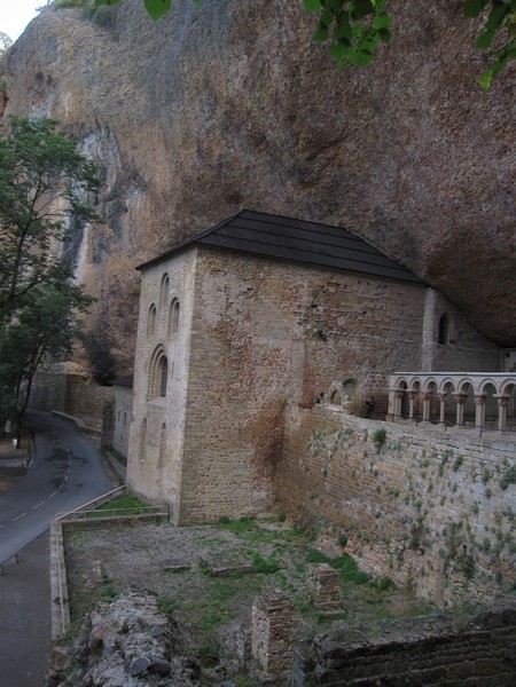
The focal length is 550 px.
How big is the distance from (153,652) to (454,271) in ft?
48.7

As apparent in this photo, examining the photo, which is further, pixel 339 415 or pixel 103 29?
pixel 103 29

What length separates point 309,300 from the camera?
16.9m

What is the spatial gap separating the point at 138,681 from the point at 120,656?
0.64 metres

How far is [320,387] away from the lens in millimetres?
16953

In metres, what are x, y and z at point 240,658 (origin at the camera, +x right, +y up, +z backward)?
(-0.26, -4.61, -7.98)

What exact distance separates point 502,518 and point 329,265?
1006 centimetres

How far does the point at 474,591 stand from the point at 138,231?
76.5 feet

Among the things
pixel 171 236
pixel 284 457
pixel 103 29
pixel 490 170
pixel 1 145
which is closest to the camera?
pixel 490 170

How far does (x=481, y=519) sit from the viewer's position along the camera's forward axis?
345 inches

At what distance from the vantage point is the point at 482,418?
501 inches

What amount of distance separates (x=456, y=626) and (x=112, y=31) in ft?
106

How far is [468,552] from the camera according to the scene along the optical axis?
8.79 meters

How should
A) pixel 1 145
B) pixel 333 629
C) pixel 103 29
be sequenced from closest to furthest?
pixel 333 629
pixel 1 145
pixel 103 29

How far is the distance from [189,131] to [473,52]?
1221 cm

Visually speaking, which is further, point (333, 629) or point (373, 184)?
point (373, 184)

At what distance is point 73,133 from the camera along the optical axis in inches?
1267

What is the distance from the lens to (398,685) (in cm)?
461

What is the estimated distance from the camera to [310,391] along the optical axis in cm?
1680

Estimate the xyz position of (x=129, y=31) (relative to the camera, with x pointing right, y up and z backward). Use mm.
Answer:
(-6410, 15526, -27156)

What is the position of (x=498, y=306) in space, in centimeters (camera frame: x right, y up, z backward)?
(762, 118, -1733)

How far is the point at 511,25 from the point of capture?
15.5ft

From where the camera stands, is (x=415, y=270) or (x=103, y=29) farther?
(x=103, y=29)
